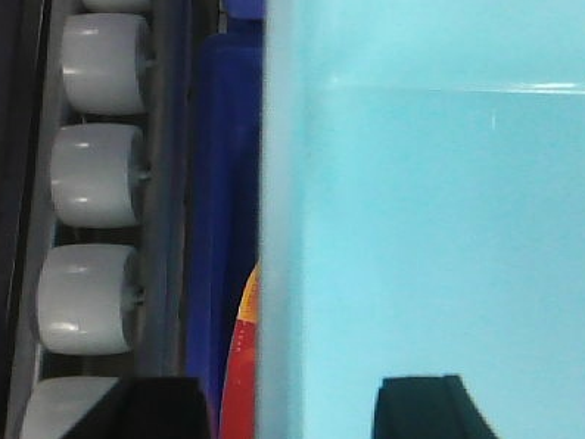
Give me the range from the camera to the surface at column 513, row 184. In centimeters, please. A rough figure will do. 21 cm
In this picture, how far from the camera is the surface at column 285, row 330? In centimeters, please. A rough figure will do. 11 cm
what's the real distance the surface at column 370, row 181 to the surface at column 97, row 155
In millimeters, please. 83 mm
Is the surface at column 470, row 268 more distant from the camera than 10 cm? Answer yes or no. yes
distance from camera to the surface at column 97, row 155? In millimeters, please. 214 mm
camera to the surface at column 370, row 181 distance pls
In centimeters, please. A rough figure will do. 22 cm
